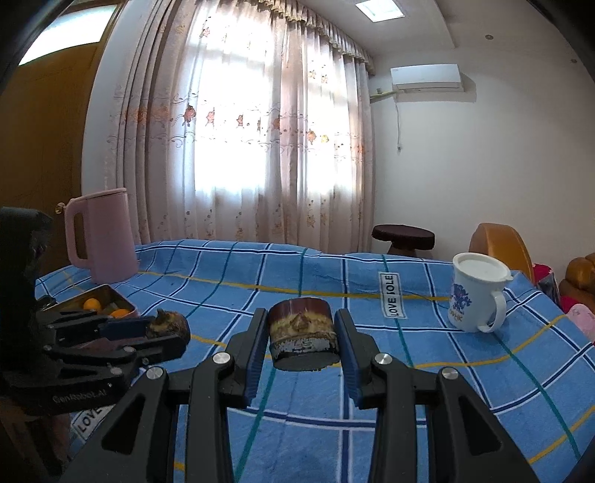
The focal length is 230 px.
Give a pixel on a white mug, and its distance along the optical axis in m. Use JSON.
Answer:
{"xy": [476, 297], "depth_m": 0.237}

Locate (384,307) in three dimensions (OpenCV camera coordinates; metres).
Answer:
(0.135, 0.083, 0.343)

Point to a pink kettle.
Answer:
[102, 238]

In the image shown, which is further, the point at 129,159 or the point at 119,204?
the point at 129,159

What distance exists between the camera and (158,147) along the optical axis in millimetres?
880

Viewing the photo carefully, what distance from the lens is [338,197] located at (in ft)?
6.74

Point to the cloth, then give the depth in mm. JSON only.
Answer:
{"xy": [455, 405], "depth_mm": 47}

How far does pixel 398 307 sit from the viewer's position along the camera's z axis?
1.114 feet

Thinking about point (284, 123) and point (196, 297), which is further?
point (284, 123)

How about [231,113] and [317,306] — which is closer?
[317,306]

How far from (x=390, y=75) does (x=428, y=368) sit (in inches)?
115.53

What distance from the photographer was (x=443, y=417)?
4.7 centimetres

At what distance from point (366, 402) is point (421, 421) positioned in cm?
14.2

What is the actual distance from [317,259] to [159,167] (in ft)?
3.25

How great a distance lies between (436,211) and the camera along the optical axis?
2.03m

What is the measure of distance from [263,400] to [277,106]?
1.56 meters

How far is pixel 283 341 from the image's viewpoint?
9.6cm

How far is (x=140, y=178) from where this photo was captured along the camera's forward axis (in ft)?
2.79

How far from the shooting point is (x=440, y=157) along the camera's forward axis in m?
1.86

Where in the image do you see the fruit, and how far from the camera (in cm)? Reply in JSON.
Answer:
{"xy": [169, 323], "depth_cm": 15.3}

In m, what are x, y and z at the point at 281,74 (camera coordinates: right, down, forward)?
(-0.124, -1.238, 1.190)

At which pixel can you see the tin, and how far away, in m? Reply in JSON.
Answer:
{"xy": [123, 305], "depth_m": 0.267}
